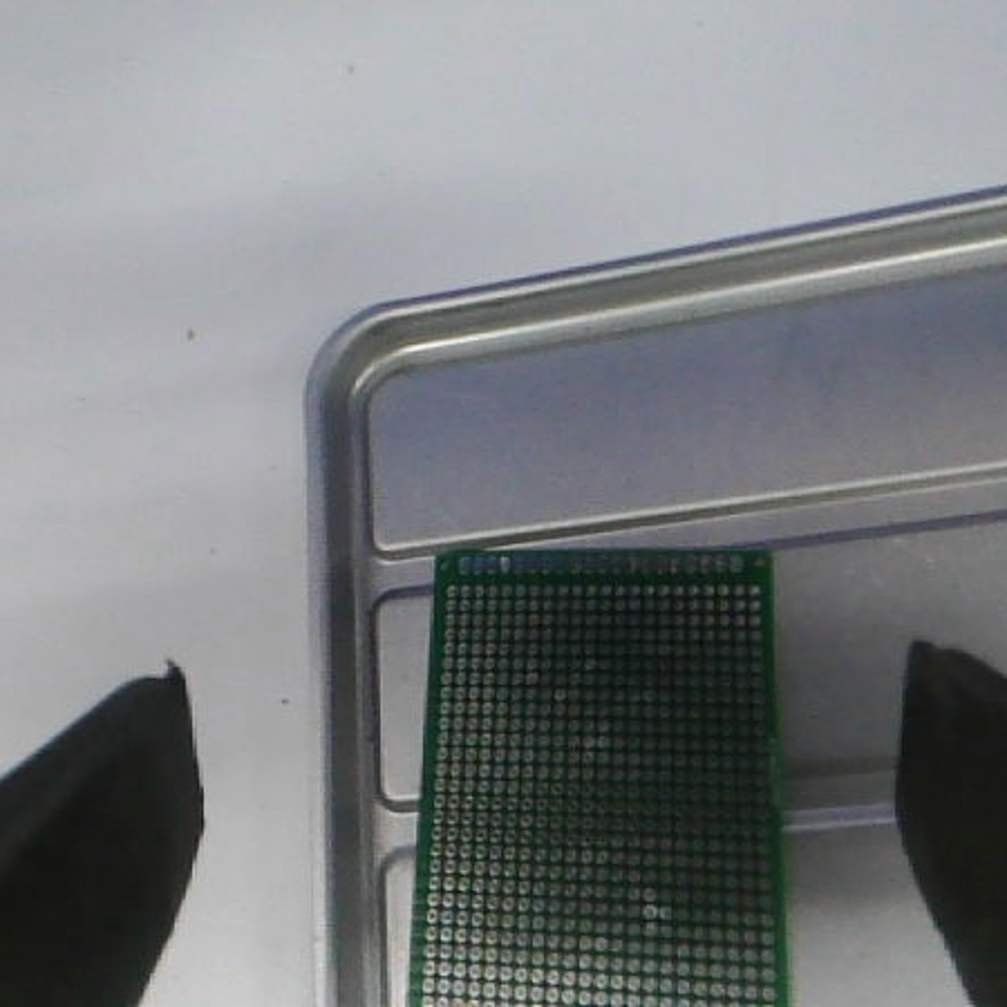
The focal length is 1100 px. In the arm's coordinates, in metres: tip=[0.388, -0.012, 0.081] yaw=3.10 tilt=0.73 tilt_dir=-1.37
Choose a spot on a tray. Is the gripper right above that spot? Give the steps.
Tray: pixel (972, 403)
Going straight down, the gripper lands at: (646, 783)
Error right in the picture ≈ 0.059 m
Error up in the picture ≈ 0.063 m
Picture right, in the arm's axes = (cos(yaw), sin(yaw)) = (cos(3.10), sin(3.10)) = (-0.999, 0.042)
Picture up, in the arm's axes = (-sin(yaw), cos(yaw)) = (-0.042, -0.999)
Move = error right * picture right + error up * picture up = 0.059 * (-0.999, 0.042) + 0.063 * (-0.042, -0.999) = (-0.062, -0.060) m
Target = tip + move = (0.388, -0.012) + (-0.062, -0.060) = (0.326, -0.072) m
Distance to move = sqrt((-0.062)^2 + (-0.060)^2) = 0.086 m
Lined up (within 0.02 m)? 0.086 >= 0.02, so no
